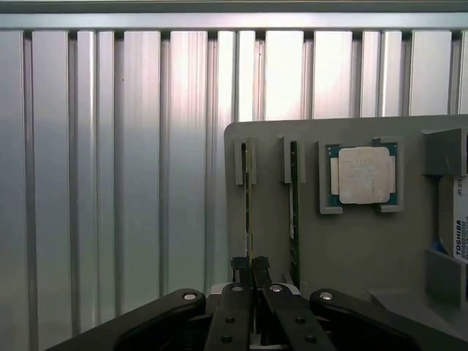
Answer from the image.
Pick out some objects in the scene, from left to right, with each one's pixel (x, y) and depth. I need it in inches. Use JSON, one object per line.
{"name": "gray plastic holder tray", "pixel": [356, 250], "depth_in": 9.1}
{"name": "CPU processor chip", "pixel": [366, 175], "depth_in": 8.5}

